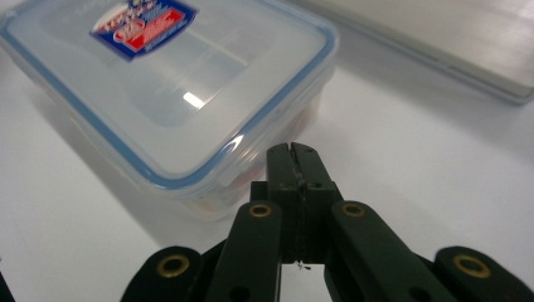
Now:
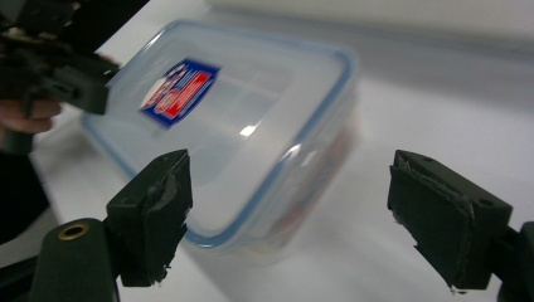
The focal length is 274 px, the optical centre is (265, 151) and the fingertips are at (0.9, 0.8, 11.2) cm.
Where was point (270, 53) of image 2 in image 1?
[253, 10]
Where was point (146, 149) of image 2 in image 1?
[97, 78]
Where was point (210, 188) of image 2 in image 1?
[173, 131]
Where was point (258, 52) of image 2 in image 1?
[241, 6]
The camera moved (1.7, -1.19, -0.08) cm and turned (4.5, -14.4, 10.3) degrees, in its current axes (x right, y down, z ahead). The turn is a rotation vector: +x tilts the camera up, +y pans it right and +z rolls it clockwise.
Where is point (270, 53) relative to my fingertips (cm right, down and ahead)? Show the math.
Match in image 1: (253, 10)
Lens distortion: small
With the camera's turn undone = (253, 10) rotated by (-4.5, 14.4, -10.3) degrees = (299, 33)
Disparity in x = 299 - 270 = 29 px
Pixels from centre = 299 - 265 = 34 px
Depth = (focal length * move right - pixels from centre * move ahead) / disparity = (274 * 1.7 - 34 * (-0.08)) / 29 = (465.8 - (-2.72)) / 29 = 468.52 / 29 = 16.2 cm
Right of the camera = (x - centre x) * depth / focal length = (270 - 265) * 16.2 / 274 = 0.3 cm
Down from the camera = (y - centre y) * depth / focal length = (53 - 151) * 16.2 / 274 = -5.8 cm
Offset = (right, down, depth) - fingertips = (0.3, -5.8, 16.2) - (0.9, 0.8, 11.2) = (-0.6, -6.6, 5.0) cm
Is that point where the fingertips would close? no
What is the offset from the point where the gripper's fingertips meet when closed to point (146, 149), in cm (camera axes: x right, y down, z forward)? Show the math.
Match in image 1: (97, 78)
Lens distortion: small
With the camera's turn undone = (97, 78) rotated by (-4.5, 14.4, -10.3) degrees = (175, 129)
Disparity in x = 175 - 146 = 29 px
Pixels from centre = 175 - 265 = -90 px
Depth = (focal length * move right - pixels from centre * move ahead) / disparity = (274 * 1.7 - (-90) * (-0.08)) / 29 = (465.8 - 7.2) / 29 = 458.6 / 29 = 15.8 cm
Right of the camera = (x - centre x) * depth / focal length = (146 - 265) * 15.8 / 274 = -6.9 cm
Down from the camera = (y - centre y) * depth / focal length = (149 - 151) * 15.8 / 274 = -0.1 cm
Offset = (right, down, depth) - fingertips = (-6.9, -0.1, 15.8) - (0.9, 0.8, 11.2) = (-7.8, -0.9, 4.6) cm
Is that point where the fingertips would close? no
